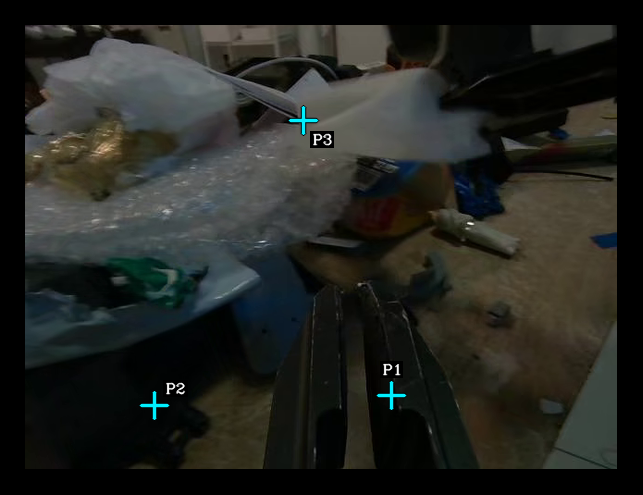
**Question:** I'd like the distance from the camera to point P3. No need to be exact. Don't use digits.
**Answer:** Eight inches

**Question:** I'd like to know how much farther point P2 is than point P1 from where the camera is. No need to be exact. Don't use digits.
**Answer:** Six inches

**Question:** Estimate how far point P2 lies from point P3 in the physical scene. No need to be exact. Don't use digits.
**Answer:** Seven inches

